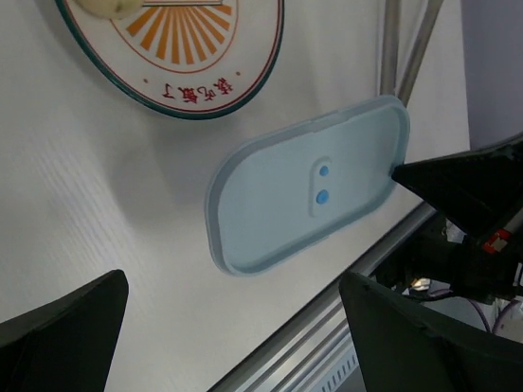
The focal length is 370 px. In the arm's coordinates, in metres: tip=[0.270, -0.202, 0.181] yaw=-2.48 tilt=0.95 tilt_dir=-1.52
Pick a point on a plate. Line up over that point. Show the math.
Plate: pixel (193, 59)
Going straight down, the gripper lands at: (97, 230)
Error right in the image ≈ 0.079 m
Error up in the image ≈ 0.139 m
Image right, in the arm's axes = (cos(yaw), sin(yaw)) = (cos(-2.48), sin(-2.48)) = (-0.789, -0.614)
Image up, in the arm's axes = (-sin(yaw), cos(yaw)) = (0.614, -0.789)
Move = error right × image right + error up × image up = 0.079 × (-0.789, -0.614) + 0.139 × (0.614, -0.789) = (0.023, -0.158) m
New position = tip + move = (0.270, -0.202) + (0.023, -0.158) = (0.293, -0.360) m
Distance to move = √(0.023² + (-0.158)²) = 0.160 m
Already lined up (within 0.02 m)? 0.160 ≥ 0.02, so no
